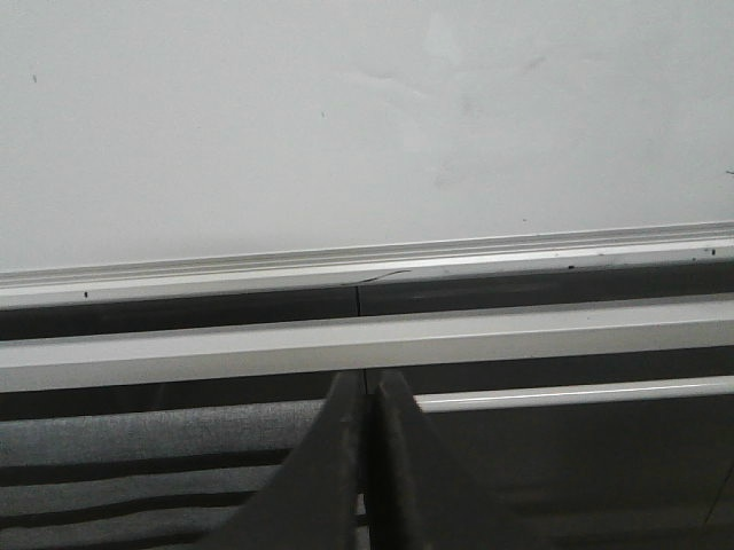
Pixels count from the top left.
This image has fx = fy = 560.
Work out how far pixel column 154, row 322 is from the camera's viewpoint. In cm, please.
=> 28.2
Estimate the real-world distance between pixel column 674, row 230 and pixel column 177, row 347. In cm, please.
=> 24.1
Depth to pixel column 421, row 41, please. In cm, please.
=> 20.3
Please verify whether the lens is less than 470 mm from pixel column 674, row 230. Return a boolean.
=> true
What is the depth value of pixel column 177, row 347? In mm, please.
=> 285
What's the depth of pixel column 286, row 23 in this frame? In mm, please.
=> 198
